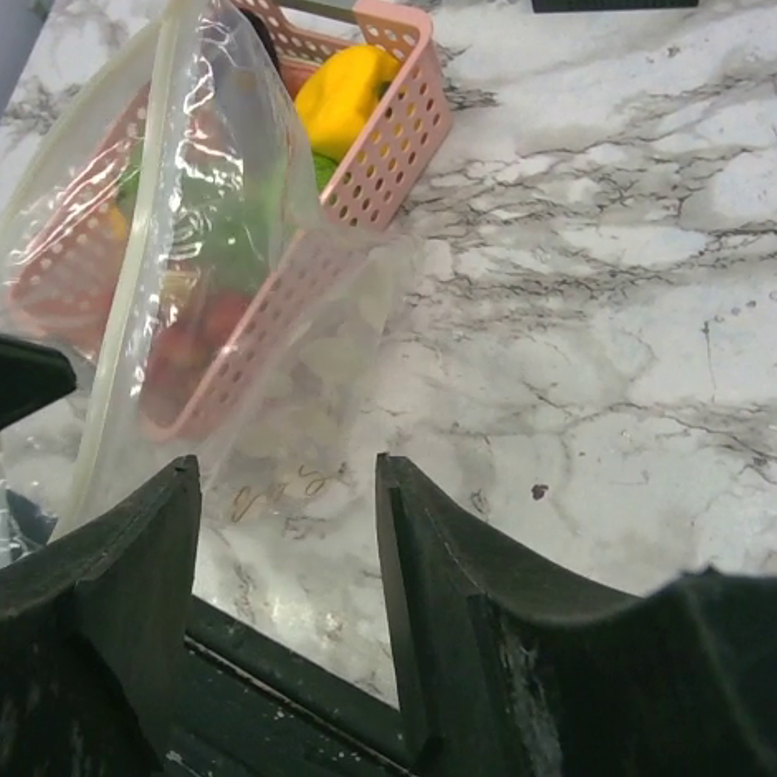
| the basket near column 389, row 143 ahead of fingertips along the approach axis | 281 millimeters |
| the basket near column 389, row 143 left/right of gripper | Right |
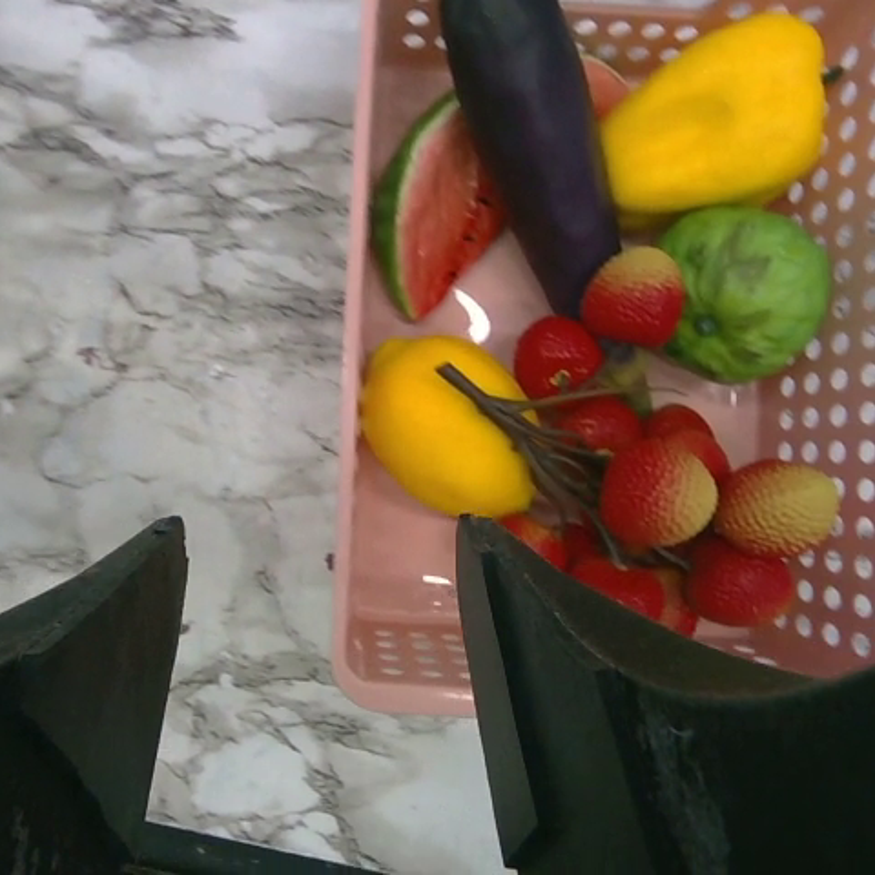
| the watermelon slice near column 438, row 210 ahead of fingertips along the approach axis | 203 millimeters |
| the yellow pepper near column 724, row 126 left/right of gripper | Right |
